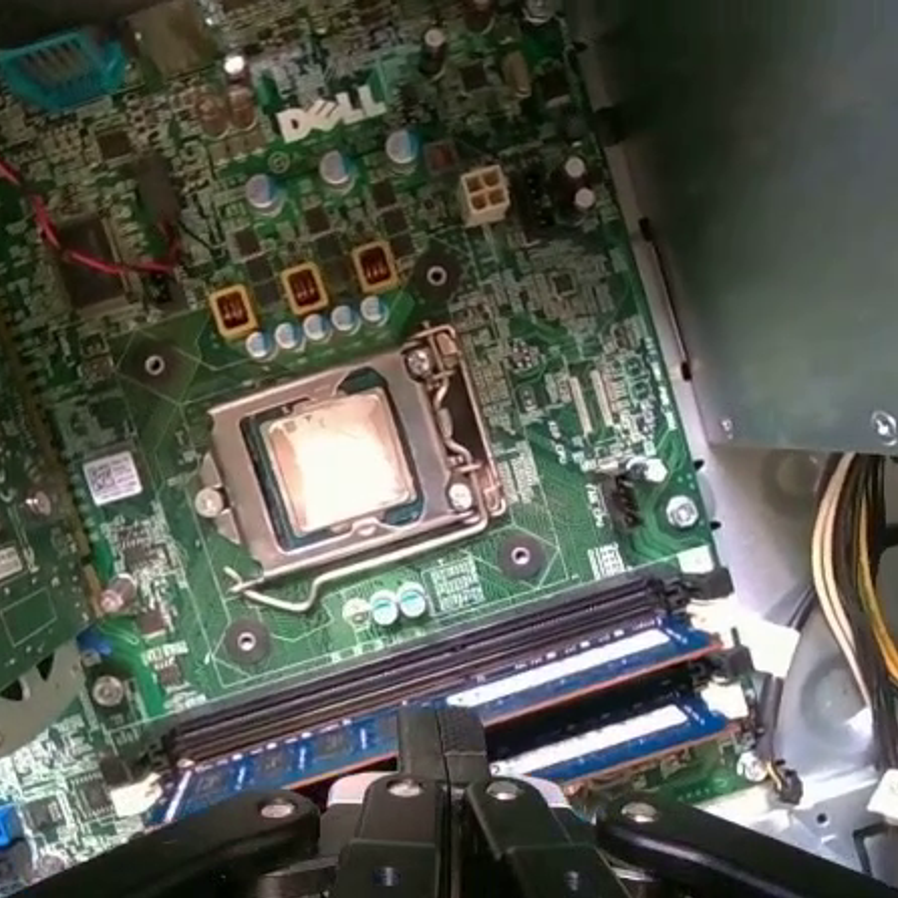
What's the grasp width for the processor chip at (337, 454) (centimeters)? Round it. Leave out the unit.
3
